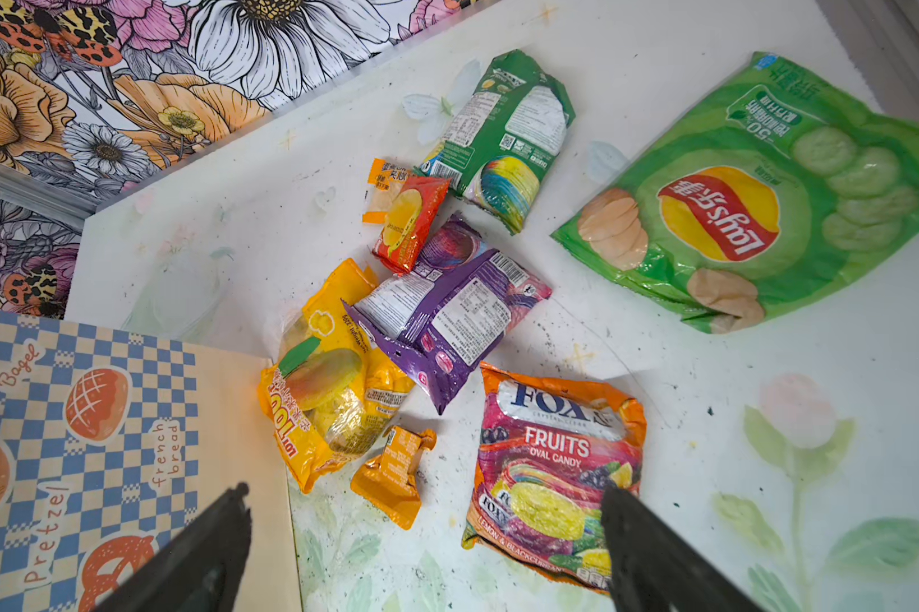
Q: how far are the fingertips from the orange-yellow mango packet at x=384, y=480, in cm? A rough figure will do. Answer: 28
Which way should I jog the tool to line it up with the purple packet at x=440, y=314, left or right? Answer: right
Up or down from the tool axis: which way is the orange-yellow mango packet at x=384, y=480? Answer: down
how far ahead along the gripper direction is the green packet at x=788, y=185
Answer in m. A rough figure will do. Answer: 0.22
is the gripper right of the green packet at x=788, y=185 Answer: No.
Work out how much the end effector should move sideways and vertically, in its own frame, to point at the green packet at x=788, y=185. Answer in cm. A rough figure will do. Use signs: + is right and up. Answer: 27, 3
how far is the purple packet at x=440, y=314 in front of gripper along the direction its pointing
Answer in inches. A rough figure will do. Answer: 9
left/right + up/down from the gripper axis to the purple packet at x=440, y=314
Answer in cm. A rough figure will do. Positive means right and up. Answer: 2, -7
